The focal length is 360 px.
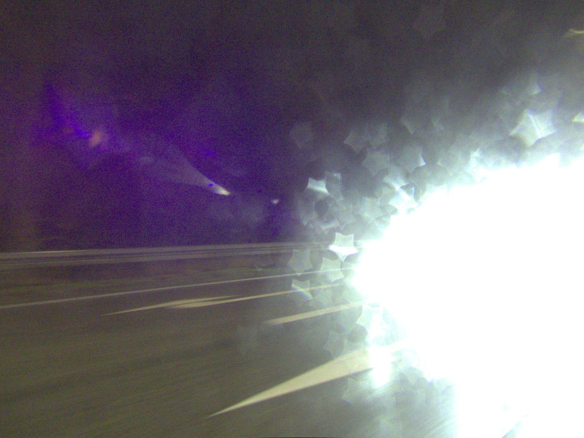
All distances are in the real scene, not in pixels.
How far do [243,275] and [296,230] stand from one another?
919 cm

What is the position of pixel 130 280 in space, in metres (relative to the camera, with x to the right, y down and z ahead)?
(-3.36, 1.23, 7.65)

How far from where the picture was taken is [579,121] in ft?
135

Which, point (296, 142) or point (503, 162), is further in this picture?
point (503, 162)

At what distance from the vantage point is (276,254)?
11734mm

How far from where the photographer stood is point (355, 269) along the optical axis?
11137 millimetres

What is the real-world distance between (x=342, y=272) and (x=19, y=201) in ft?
33.1

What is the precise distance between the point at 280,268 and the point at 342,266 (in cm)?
216

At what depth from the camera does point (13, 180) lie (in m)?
10.9

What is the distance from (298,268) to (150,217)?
7.17m

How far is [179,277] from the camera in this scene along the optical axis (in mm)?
8234

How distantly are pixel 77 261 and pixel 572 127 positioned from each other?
170 ft

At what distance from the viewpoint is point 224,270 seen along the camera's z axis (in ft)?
30.2

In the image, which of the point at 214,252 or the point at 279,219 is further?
the point at 279,219

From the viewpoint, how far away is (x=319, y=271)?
34.4 ft

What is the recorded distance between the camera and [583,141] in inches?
1618

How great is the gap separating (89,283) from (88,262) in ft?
1.30

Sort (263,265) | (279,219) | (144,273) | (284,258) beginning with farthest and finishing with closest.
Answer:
1. (279,219)
2. (284,258)
3. (263,265)
4. (144,273)

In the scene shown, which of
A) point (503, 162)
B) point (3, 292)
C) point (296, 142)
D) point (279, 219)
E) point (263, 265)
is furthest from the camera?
point (503, 162)

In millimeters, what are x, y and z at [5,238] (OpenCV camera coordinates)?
(-8377, 542, 10830)

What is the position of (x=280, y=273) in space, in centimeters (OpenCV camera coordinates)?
(-30, 139, 956)

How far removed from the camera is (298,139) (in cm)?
1541

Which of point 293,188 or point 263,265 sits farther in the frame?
point 293,188
